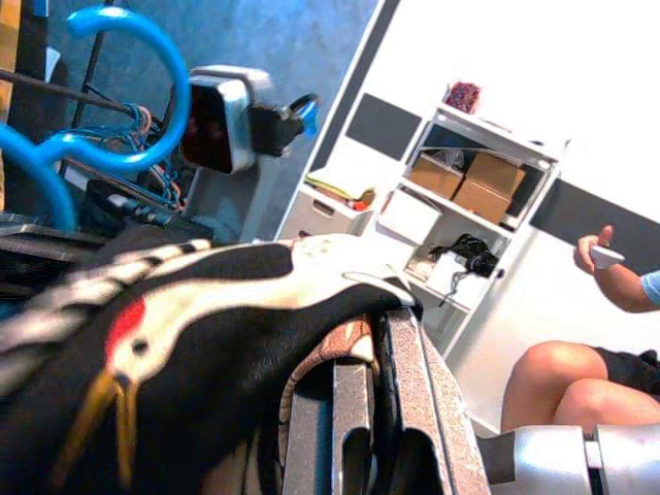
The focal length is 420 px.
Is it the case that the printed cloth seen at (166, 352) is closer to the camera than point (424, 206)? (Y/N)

Y

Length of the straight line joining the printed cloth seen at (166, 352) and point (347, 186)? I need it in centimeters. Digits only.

156.6

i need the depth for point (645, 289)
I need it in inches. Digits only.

36.2

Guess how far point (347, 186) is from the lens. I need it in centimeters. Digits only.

162.2

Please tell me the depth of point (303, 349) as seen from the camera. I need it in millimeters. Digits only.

73

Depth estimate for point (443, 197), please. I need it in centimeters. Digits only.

154.3

